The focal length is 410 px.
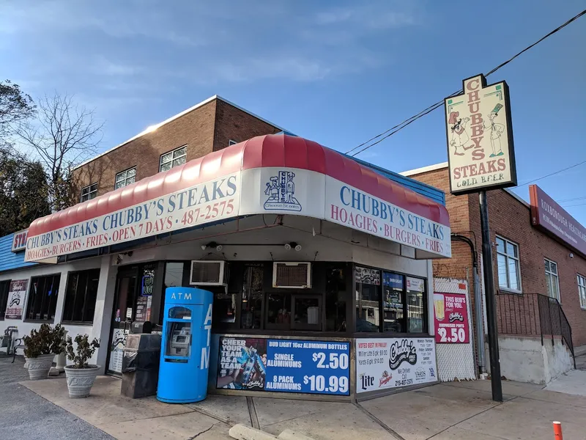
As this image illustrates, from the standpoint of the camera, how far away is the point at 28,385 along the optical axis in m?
8.69

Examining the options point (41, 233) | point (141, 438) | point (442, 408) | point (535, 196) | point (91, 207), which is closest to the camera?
point (141, 438)

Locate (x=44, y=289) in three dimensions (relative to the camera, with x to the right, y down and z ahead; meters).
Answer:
(-8.75, 2.44, 14.48)

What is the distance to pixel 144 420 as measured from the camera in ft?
20.2

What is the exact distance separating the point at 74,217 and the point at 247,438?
6.76 m

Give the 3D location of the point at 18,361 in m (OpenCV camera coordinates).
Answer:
(-8.45, 4.37, 12.68)

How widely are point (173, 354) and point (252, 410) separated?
1.72 metres

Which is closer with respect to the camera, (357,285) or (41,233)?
(357,285)

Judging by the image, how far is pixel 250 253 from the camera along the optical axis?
8.50m

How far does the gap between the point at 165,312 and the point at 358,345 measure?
367 cm

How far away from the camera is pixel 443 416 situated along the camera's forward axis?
22.4 feet

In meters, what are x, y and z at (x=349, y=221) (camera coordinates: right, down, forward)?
(0.85, 0.03, 6.25)

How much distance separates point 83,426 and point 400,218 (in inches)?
233

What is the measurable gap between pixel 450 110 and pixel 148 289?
790 cm

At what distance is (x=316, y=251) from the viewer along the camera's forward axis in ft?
27.1

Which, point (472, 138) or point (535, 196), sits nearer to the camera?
point (472, 138)

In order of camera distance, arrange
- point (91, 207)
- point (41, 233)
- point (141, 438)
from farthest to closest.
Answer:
1. point (41, 233)
2. point (91, 207)
3. point (141, 438)

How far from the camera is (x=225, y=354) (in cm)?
800

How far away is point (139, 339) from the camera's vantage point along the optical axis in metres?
7.64

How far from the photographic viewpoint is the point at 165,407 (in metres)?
6.91

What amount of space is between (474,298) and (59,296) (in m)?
12.5

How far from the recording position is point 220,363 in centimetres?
797
